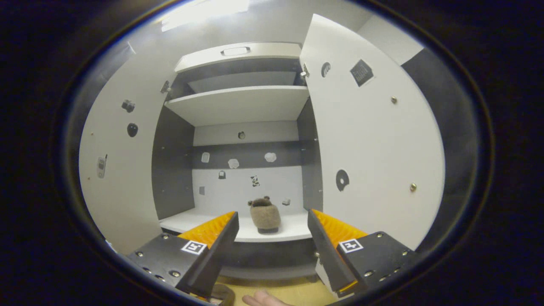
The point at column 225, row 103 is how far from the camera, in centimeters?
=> Maybe 42.0 centimeters.
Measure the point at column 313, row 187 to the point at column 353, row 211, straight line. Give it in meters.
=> Approximately 0.244 meters.
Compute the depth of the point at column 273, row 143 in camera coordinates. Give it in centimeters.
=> It's about 58.5 centimeters away.
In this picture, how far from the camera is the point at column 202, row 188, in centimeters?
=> About 54.6 centimeters from the camera.
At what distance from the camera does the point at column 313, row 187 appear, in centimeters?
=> It's about 40.8 centimeters away.
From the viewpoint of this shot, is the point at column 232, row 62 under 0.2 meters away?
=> No.
